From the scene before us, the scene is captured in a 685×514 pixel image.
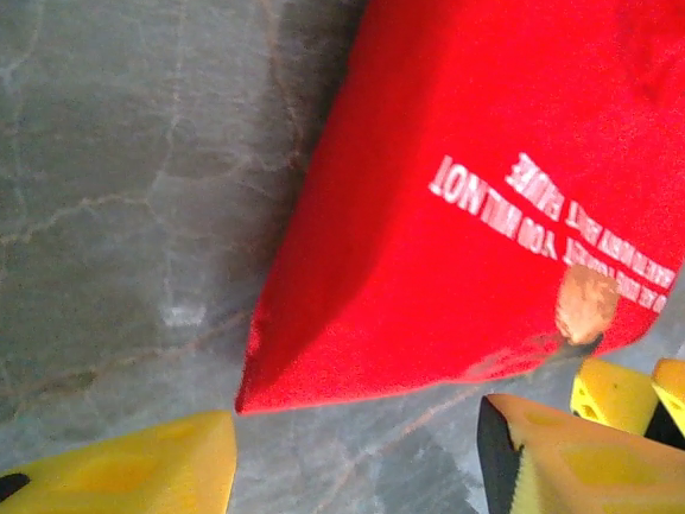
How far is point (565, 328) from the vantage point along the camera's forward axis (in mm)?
175

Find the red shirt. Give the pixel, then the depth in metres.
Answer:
[498,175], 0.123 metres

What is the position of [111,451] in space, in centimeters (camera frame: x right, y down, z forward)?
(-3.6, 3.0, 7.3)

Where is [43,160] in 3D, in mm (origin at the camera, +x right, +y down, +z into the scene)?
(-46, -15, 71)

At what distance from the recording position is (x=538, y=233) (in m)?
0.145

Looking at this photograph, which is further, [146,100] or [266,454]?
[266,454]

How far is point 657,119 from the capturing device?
0.551 ft

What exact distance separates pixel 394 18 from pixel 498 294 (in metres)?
0.084

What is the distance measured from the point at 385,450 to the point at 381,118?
0.461 ft

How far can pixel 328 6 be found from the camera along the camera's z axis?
8.9 cm

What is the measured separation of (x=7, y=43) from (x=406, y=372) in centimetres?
10.8

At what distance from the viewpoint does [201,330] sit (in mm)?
104

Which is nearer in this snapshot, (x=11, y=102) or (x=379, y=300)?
(x=11, y=102)

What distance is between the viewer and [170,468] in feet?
0.223

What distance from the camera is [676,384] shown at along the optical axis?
213 mm

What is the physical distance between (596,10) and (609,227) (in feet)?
0.284

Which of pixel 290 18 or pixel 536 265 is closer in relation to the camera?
pixel 290 18

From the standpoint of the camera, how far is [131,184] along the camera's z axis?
0.081m
